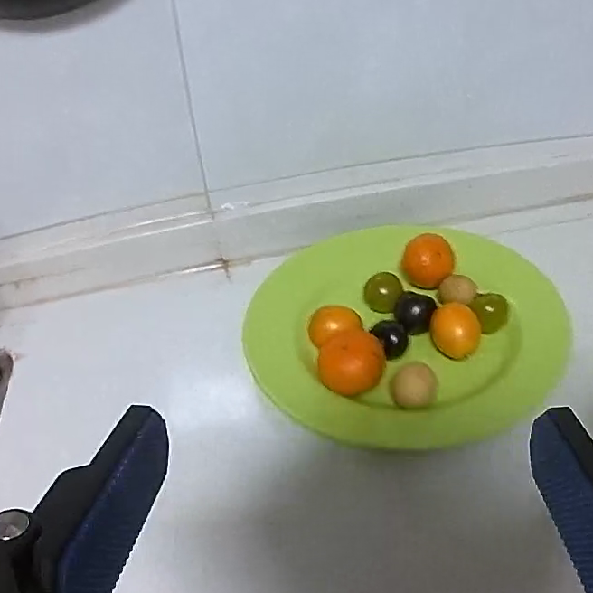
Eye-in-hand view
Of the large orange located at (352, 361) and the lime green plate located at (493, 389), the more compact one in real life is the large orange.
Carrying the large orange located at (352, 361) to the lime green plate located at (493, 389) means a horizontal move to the right in the frame.
